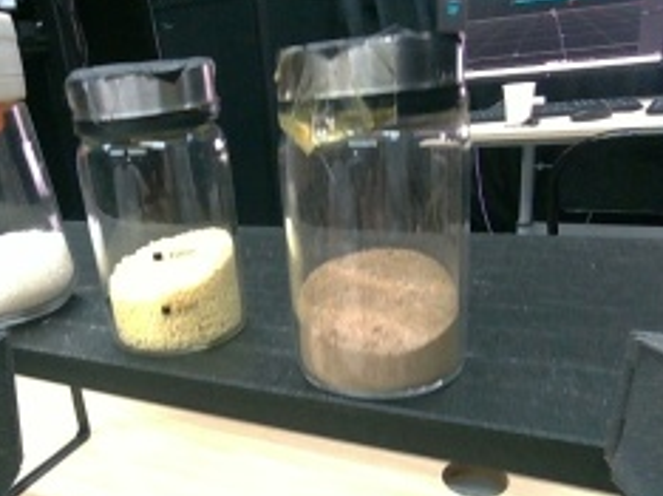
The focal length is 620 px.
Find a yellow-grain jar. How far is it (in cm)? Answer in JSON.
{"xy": [168, 205], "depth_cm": 21.9}
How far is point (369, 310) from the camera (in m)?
0.184
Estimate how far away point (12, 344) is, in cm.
27.3
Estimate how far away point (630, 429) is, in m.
0.087
